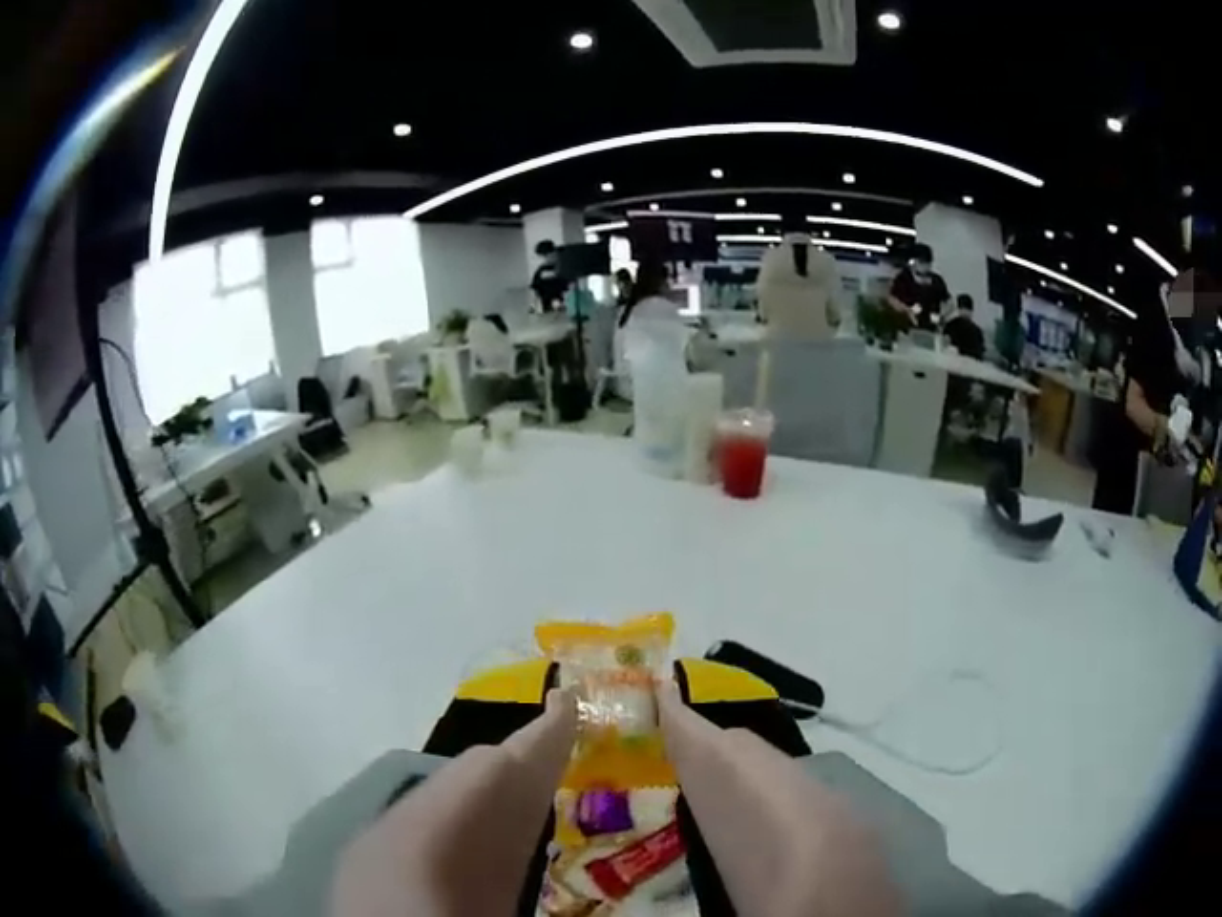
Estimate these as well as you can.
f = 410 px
Operator: If the camera moved only as far as the yellow-orange snack packet @ (613,667) is away, would it still fall short of the red drink cup?
Robot: Yes.
Operator: If objects were handed over in order from the top of the image to the bottom, which of the yellow-orange snack packet @ (613,667) or the red drink cup would be handed over last?
Robot: The yellow-orange snack packet.
Operator: Comparing closeness to the camera, which of these claims is a mistake: the yellow-orange snack packet @ (613,667) is nearer or the red drink cup is nearer?
Robot: The red drink cup is nearer.
